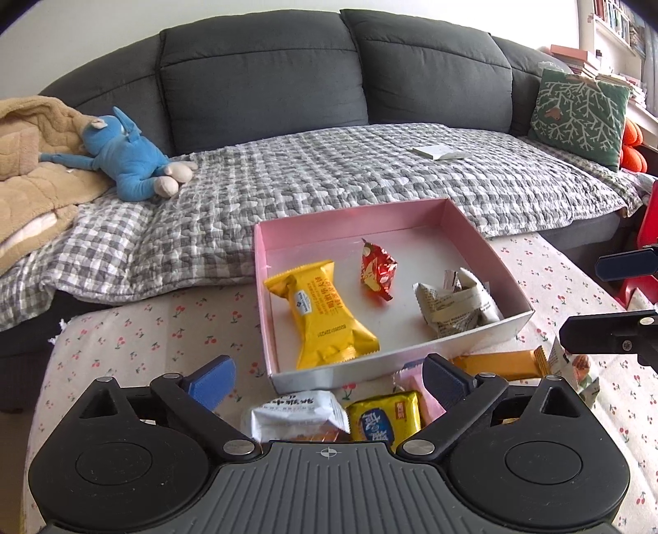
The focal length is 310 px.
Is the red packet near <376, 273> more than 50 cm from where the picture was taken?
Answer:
no
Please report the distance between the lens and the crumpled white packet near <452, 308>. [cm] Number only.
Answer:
26.4
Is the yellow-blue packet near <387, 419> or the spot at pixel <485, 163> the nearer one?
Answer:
yellow-blue packet near <387, 419>
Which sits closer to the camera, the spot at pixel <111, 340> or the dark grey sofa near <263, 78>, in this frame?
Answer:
spot at pixel <111, 340>
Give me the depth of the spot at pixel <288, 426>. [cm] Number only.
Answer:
20.0
